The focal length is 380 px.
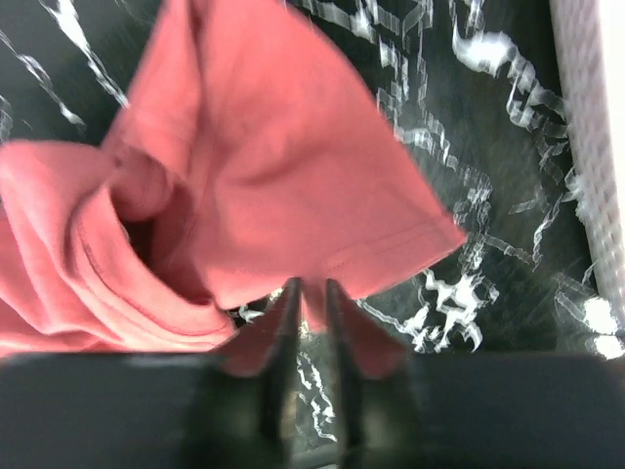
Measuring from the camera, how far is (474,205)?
0.795ft

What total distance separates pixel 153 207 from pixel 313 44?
132 mm

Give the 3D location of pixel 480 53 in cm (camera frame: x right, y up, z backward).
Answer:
(9.2, 10.4, -21.2)

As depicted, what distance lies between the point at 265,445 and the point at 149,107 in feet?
0.652

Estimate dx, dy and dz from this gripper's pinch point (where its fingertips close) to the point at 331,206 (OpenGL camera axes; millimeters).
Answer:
(10, 37, -57)

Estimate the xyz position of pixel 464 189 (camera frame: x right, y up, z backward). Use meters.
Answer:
(0.093, 0.031, -0.239)

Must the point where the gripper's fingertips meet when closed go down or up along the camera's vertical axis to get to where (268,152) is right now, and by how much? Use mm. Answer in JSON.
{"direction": "up", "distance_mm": 66}

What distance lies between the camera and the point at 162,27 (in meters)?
0.202

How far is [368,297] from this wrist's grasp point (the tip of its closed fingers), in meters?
0.131

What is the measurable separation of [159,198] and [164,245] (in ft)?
0.095

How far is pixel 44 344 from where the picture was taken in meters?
0.225

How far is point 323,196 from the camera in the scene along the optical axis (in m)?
0.206

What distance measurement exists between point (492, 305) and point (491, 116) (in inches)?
5.01

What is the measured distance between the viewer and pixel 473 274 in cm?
25.9

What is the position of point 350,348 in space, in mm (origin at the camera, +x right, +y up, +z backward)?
(7, -24, -83)

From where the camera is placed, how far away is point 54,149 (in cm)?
18.6

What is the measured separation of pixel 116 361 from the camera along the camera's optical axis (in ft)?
0.113

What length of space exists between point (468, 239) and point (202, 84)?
0.189 m

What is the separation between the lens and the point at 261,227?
0.213 metres

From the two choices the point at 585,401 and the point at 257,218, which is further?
the point at 257,218

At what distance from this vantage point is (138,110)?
0.698 feet

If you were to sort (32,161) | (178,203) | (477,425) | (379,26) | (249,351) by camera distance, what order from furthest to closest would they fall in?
1. (178,203)
2. (379,26)
3. (32,161)
4. (249,351)
5. (477,425)

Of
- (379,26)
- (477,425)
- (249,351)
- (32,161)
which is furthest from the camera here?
(379,26)

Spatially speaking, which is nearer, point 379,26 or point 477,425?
point 477,425

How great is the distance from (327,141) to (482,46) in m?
0.102

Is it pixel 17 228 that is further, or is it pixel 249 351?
pixel 17 228

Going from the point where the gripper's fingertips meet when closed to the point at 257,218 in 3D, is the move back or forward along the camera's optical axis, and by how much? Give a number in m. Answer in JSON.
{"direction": "forward", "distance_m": 0.064}
